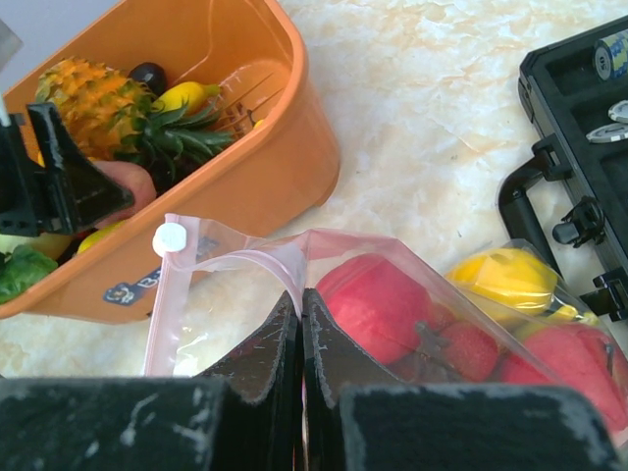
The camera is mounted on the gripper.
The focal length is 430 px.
Prompt: depth of the point at (481,269)
(in centimeters)
Response: 32.5

Prompt: Tell me the distance from the viewpoint to the point at (298,151). (in centimeters)
Response: 36.9

Prompt: Depth to the point at (488,236), please. (in centimeters)
Response: 39.1

Prompt: Estimate how far from the lens the point at (81,301) is. (in centimeters)
Response: 39.5

Prompt: How far apart are the point at (587,121) and the point at (111,115) in real space, point to point (centimeters)?
Response: 43.1

Prompt: Depth reading at the point at (238,333) (centimeters)?
Response: 44.6

